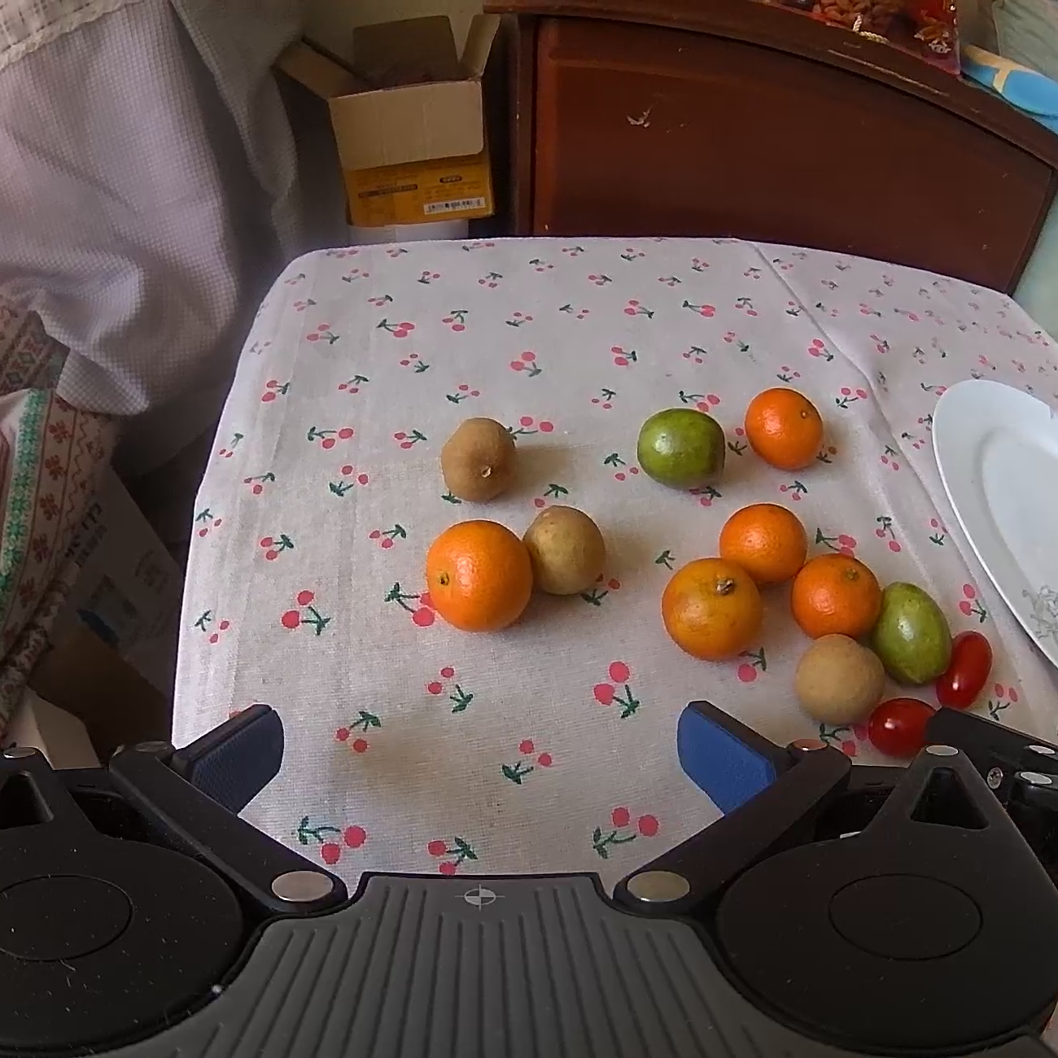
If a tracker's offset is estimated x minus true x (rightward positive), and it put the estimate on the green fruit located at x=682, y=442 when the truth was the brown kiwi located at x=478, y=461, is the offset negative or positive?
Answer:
positive
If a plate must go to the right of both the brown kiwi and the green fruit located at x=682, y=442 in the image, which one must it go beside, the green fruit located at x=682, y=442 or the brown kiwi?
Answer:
the green fruit
